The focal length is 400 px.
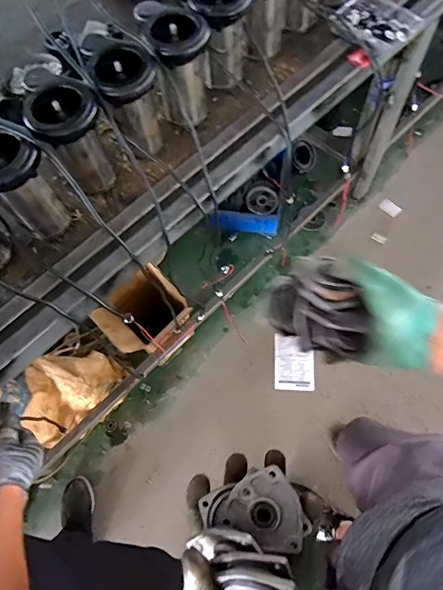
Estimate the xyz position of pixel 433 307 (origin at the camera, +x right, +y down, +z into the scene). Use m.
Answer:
(0.208, 0.012, 0.397)

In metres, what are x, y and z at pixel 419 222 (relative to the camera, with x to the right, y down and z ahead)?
(0.839, -0.309, 1.711)

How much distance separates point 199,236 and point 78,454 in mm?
890

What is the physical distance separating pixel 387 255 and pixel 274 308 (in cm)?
139.9

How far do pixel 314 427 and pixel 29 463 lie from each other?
104.0 cm

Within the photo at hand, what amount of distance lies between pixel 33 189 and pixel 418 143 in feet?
5.270

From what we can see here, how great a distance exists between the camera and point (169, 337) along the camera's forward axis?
1227 mm

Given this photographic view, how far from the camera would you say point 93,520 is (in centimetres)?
124.1

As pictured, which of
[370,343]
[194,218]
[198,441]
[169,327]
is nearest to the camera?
[370,343]

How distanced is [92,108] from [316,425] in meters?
1.177

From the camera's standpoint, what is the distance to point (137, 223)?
79.1cm

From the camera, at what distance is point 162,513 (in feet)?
4.193

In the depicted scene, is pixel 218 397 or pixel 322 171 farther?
pixel 322 171

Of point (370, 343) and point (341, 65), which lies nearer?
point (370, 343)

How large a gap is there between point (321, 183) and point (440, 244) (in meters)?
0.572

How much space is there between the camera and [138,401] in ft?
4.615

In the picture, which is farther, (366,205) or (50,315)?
(366,205)

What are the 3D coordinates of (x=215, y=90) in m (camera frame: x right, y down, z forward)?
(-0.012, -0.449, 0.885)

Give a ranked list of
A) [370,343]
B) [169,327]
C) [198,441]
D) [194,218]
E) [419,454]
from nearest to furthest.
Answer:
[370,343] < [419,454] < [194,218] < [169,327] < [198,441]

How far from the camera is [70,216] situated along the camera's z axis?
2.567 ft

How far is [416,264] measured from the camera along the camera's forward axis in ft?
5.545

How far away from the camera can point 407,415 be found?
1320mm

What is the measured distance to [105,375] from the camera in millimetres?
1273
